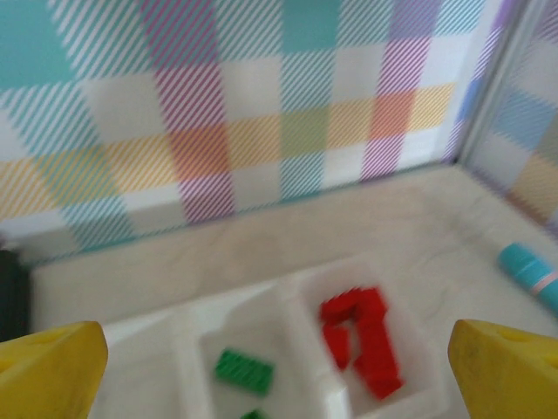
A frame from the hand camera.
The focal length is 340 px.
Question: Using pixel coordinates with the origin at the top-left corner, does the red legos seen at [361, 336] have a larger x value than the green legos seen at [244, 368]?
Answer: yes

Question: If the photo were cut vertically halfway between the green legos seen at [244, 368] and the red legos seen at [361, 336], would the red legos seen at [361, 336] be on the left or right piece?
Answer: right

